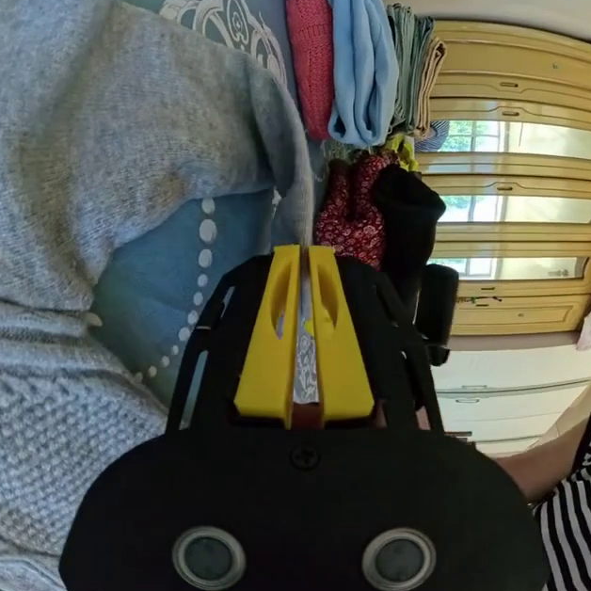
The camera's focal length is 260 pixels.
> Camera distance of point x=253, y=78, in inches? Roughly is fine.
7 inches
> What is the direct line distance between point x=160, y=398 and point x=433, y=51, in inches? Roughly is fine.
33 inches
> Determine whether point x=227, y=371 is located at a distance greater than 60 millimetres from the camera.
yep
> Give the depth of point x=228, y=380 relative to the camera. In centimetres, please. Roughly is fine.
7 centimetres
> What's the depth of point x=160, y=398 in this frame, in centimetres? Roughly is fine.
16 centimetres
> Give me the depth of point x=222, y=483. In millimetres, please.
48 millimetres
